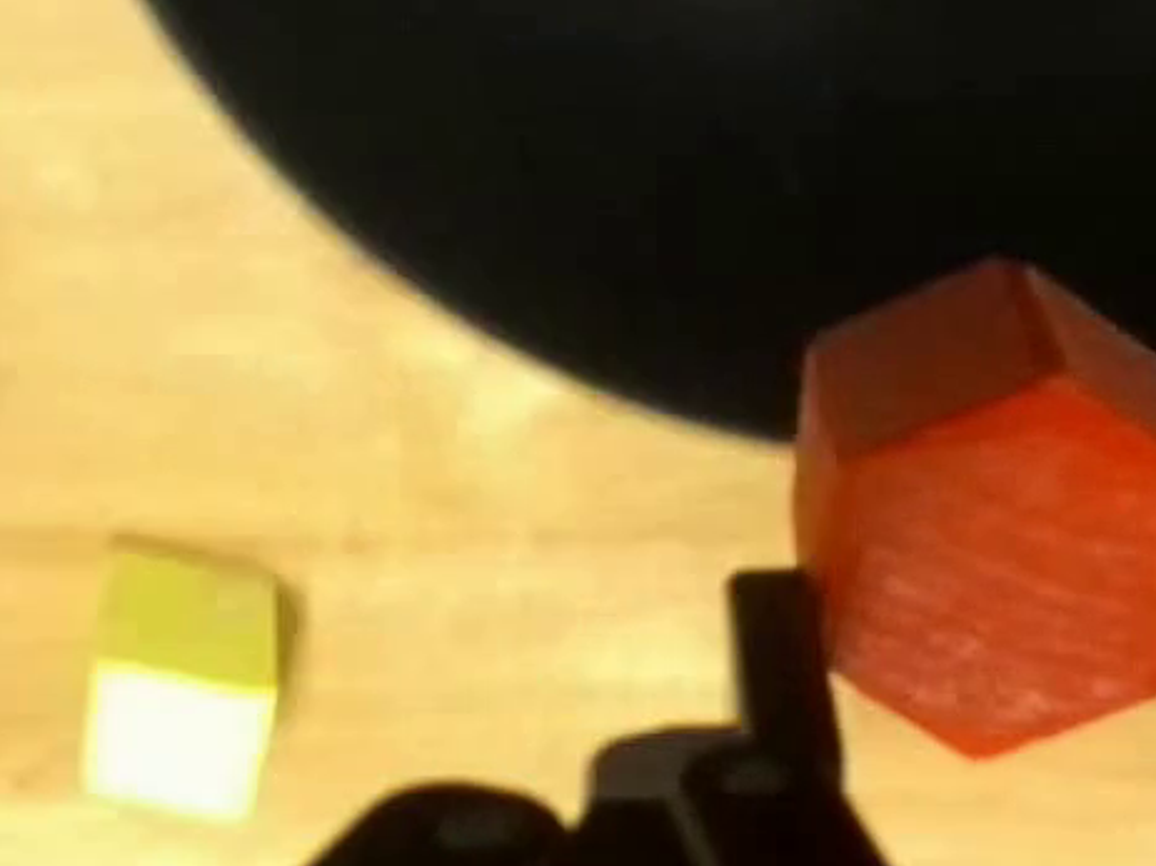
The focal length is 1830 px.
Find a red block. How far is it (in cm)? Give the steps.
Position in the image: (1019, 547)
Endpoints: (926, 286), (1086, 725)
Size in pixels = sqrt((1086 - 926)**2 + (725 - 286)**2) = 467 px
Actual size ~ 4.3 cm
Distance = focal length * actual size / size in pixels = 1830 * 4.3 / 467 = 16.9 cm
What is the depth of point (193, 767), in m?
0.309
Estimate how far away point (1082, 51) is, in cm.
22.8
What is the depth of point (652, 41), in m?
0.223
